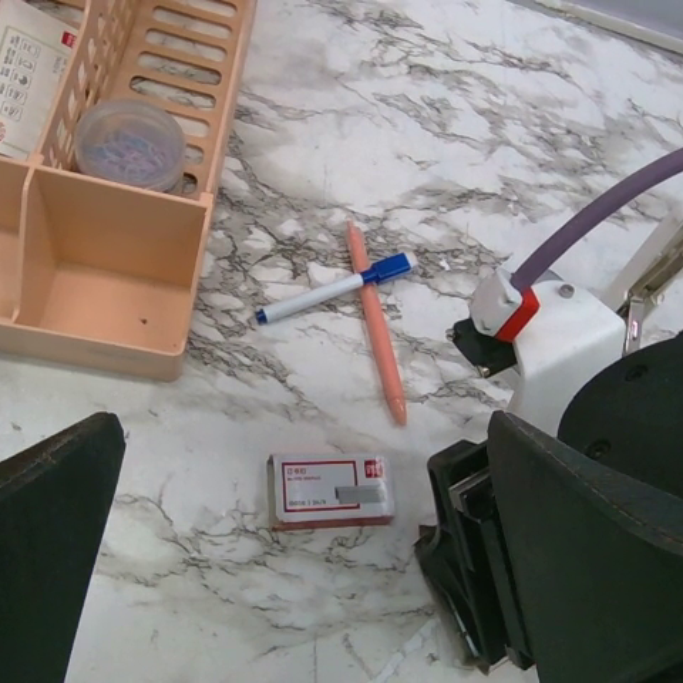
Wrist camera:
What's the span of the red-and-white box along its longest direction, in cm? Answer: 6.8
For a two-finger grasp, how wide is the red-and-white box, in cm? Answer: 3.8
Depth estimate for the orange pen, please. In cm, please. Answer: 39.5
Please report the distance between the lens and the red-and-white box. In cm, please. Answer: 33.7
